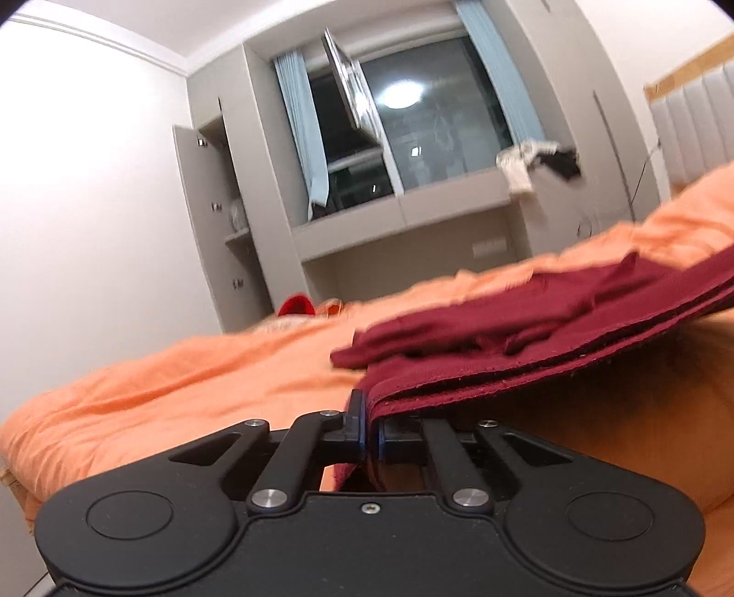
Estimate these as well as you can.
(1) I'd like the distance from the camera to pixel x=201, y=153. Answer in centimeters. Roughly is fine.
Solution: 211
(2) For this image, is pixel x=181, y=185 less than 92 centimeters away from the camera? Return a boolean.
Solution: false
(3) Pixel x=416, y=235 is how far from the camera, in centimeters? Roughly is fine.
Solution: 247
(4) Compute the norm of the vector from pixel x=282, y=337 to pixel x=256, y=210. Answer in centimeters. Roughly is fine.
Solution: 171
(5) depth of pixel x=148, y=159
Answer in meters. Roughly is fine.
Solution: 1.63
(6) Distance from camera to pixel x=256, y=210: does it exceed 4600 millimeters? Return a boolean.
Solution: false
